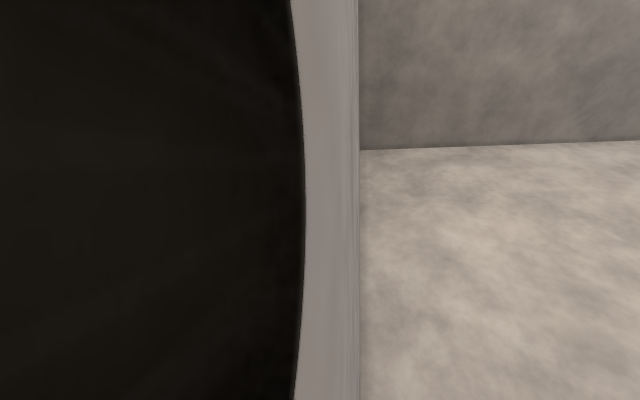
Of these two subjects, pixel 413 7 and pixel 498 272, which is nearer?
pixel 498 272

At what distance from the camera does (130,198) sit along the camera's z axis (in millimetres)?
99

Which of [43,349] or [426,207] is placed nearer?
[43,349]

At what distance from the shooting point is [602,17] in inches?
56.70

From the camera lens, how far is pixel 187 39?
13.2 cm

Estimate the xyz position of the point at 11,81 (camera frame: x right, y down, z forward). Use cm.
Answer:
(-7.5, -2.9, 6.5)

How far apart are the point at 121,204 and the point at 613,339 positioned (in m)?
1.301

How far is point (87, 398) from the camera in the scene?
8.3 cm

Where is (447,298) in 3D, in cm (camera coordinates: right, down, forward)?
(47.5, 36.7, 99.3)

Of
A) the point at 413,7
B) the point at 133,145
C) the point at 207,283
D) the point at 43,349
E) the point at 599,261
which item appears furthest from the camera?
the point at 413,7

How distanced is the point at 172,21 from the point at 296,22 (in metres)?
0.141

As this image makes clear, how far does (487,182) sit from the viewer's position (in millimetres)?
1562

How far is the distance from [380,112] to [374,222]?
0.898 m

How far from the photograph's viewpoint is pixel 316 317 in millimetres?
24

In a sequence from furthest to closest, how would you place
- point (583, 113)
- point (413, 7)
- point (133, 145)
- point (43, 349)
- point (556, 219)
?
point (583, 113) > point (413, 7) > point (556, 219) > point (133, 145) > point (43, 349)

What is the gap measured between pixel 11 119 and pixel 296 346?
355mm

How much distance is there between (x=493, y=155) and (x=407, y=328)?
1451 mm

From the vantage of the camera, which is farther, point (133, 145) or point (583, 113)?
point (583, 113)

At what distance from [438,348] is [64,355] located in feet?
3.283

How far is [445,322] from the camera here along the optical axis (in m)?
0.922

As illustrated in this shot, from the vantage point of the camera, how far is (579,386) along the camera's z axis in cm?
74.2

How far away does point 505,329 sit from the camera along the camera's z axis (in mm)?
884

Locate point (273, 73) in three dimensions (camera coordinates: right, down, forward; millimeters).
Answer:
(-46, -125, 264)
